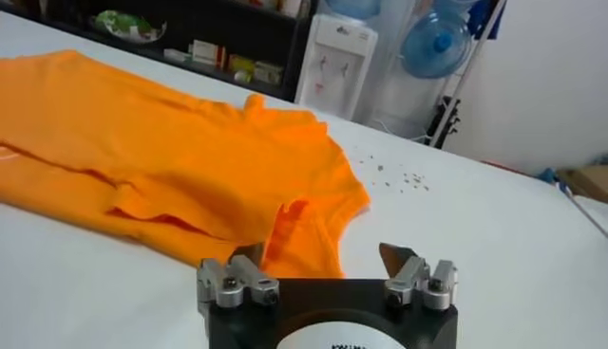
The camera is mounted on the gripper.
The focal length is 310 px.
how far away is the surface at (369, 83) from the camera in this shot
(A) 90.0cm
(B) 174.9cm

(B)

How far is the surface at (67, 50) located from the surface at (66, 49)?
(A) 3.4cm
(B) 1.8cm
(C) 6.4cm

(B)

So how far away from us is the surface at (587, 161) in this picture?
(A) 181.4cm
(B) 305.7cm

(A)

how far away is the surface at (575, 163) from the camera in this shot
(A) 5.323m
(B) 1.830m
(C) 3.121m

(B)

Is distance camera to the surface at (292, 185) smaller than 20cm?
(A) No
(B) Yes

(A)

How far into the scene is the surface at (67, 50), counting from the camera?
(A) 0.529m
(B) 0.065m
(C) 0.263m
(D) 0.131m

(A)

